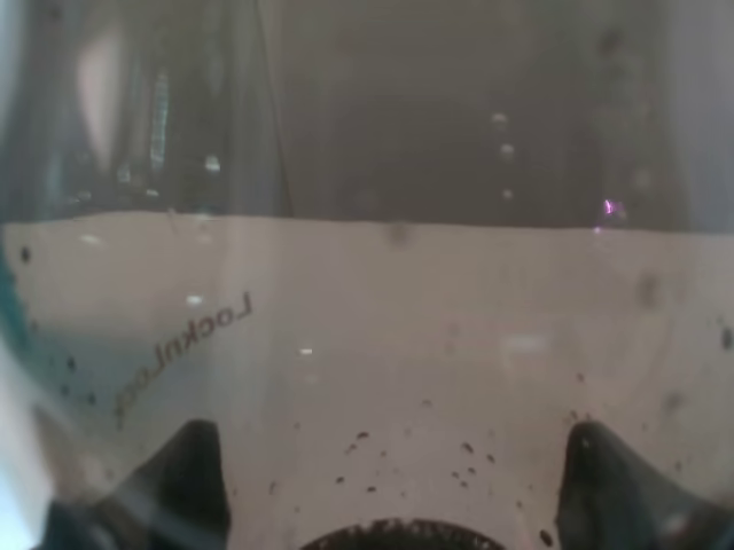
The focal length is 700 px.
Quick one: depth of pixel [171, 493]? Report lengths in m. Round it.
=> 0.10 m
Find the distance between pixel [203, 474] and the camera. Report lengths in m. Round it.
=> 0.11 m
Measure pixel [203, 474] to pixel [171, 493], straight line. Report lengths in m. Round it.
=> 0.01 m
